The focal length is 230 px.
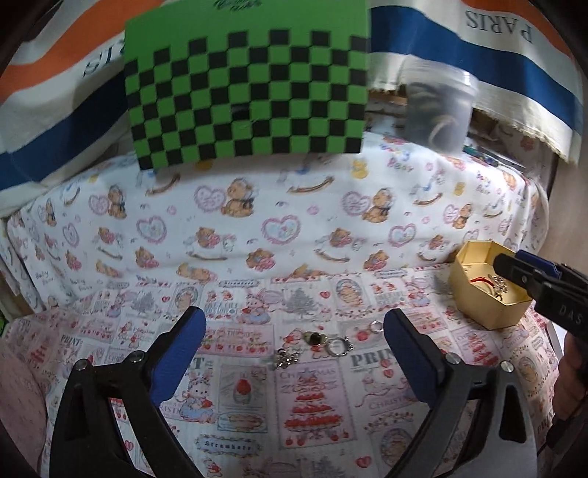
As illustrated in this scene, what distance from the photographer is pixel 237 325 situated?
193 millimetres

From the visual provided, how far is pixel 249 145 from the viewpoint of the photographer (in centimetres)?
14.4

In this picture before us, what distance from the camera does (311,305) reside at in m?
0.22

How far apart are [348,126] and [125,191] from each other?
0.20m

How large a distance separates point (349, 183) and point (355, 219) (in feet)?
0.13

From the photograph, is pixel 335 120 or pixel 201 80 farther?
pixel 335 120

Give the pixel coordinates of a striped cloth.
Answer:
[478,70]

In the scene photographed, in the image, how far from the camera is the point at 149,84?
0.333ft

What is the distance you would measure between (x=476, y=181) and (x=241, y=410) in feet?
1.05

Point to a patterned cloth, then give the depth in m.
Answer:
(316,405), 0.135 m

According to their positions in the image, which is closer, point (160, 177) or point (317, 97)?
point (317, 97)

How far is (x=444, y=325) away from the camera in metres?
0.18

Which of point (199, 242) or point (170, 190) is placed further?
point (199, 242)

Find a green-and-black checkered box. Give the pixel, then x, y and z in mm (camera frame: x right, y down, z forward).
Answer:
[246,92], at (-30, -98, 120)

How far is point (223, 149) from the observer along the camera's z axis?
143 mm

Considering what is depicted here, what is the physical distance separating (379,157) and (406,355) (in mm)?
161

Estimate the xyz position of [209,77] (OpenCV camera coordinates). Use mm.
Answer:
(-54, -108, 109)

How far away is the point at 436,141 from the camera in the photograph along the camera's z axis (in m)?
0.19

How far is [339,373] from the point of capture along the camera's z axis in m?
0.16

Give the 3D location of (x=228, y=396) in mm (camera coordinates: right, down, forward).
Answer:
(-48, 113, 137)
